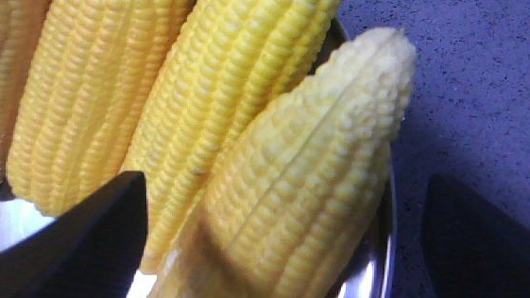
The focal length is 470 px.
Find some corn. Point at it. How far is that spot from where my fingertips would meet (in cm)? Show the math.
Where the fingertips would meet: at (290, 208), depth ≈ 12.0 cm
Corn: at (299, 190), depth ≈ 11.3 cm
Forward = object depth - fingertip depth = 11.3 - 12.0 = -0.7 cm
Right of the fingertips ≈ 0.2 cm
Down from the fingertips ≈ -0.6 cm
Distance = sqrt(forward^2 + right^2 + down^2) = sqrt((-0.7)^2 + 0.2^2 + (-0.6)^2) = 0.9 cm
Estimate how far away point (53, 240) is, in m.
0.083
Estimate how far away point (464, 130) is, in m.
0.292
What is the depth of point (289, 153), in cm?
11.2
